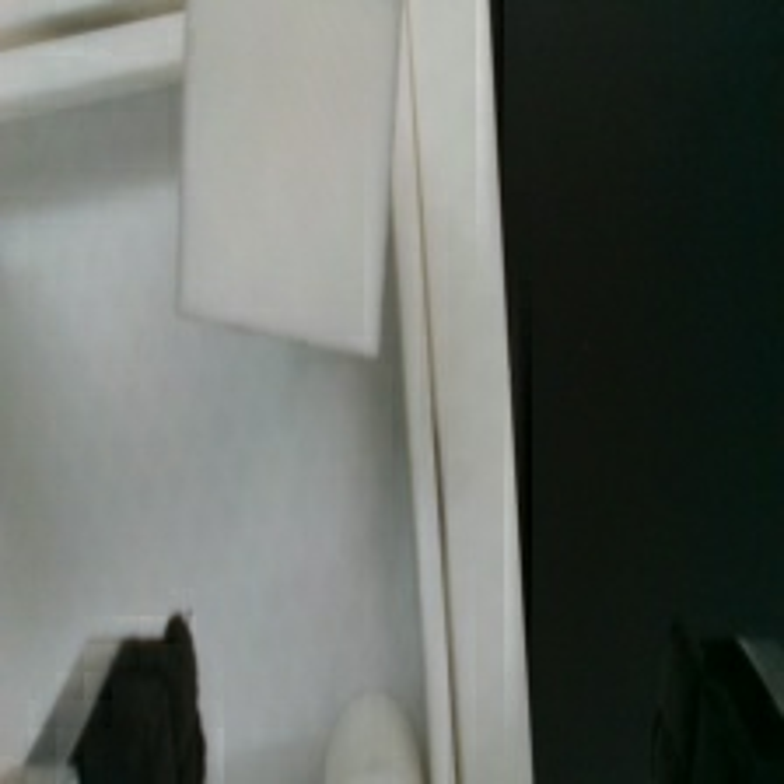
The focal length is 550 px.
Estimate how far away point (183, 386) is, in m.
0.173
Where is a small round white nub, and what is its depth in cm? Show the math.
Position in the image: (372, 740)
Opposite edges: (334, 738), (411, 738)
Span in pixels = 411 − 334 = 77 px
Physical span ≈ 2.6 cm
Distance from the camera = focal length × physical span / span in pixels = 550 × 2.6 / 77 = 18.6 cm
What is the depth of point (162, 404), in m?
0.174
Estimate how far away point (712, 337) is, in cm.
18.5
